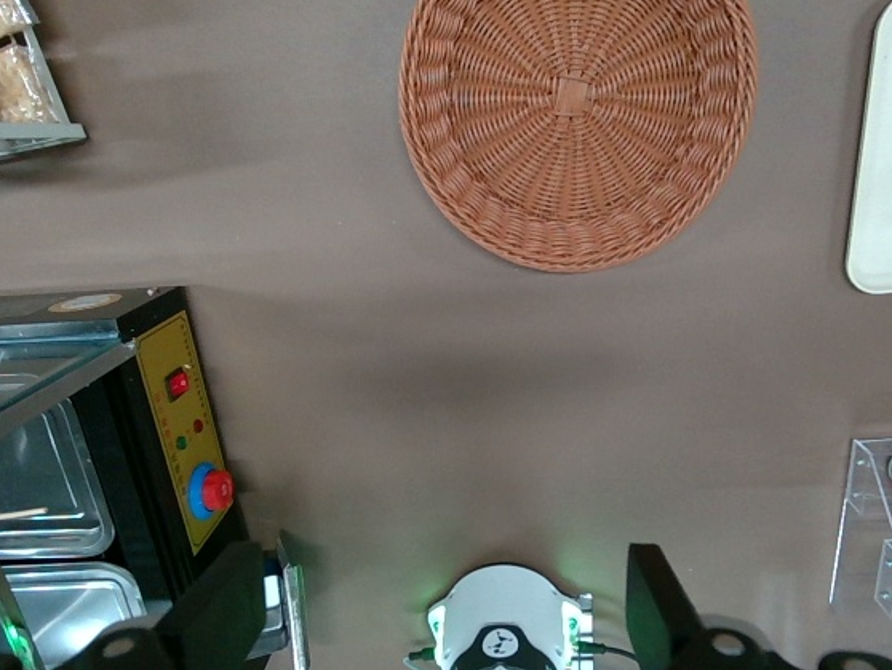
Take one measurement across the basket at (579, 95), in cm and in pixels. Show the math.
Real size ~ 28.8 cm
Edges: (402, 117), (748, 117)
Apparent size = 748 - 402 = 346 px
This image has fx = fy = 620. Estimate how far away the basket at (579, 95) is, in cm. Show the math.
Distance = focal length * real size / apparent size = 620 * 28.8 / 346 = 51.6 cm
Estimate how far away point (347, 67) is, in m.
0.554
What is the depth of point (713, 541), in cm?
72.5
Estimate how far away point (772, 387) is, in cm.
65.4
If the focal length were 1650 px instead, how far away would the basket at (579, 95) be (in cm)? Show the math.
Distance = focal length * real size / apparent size = 1650 * 28.8 / 346 = 137.3 cm
